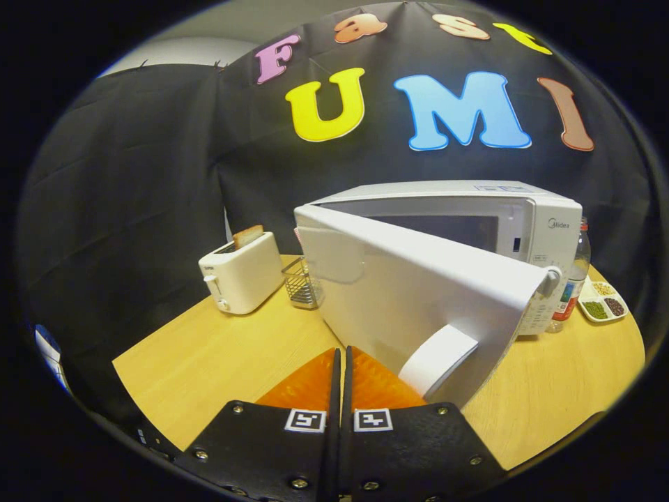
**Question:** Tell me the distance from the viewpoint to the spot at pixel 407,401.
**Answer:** About 77 millimetres

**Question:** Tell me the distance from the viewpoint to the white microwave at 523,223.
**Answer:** About 201 millimetres

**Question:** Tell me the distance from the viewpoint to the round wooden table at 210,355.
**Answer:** About 370 millimetres

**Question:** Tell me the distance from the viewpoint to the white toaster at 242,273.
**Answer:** About 482 millimetres

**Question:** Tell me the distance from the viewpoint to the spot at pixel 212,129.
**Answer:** About 826 millimetres

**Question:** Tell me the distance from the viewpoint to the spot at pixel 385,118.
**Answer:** About 556 millimetres

